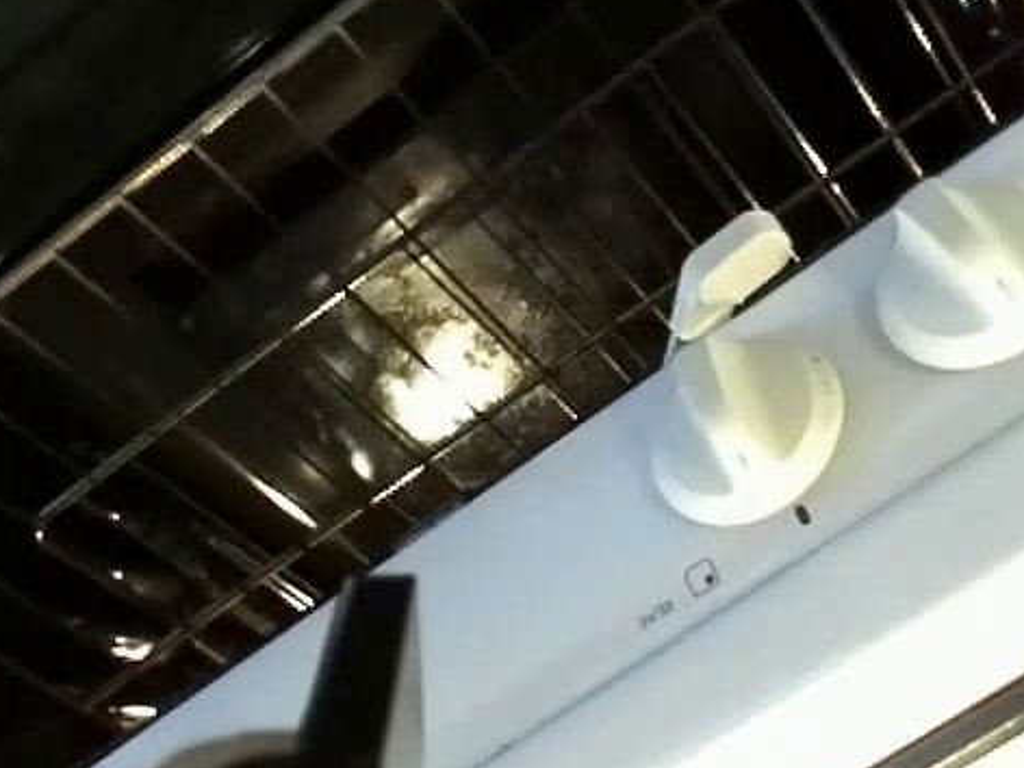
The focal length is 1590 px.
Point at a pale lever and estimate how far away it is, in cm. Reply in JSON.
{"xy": [734, 270], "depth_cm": 47.0}
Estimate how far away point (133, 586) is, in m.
0.934
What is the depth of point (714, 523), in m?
0.447
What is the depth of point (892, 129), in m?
0.745
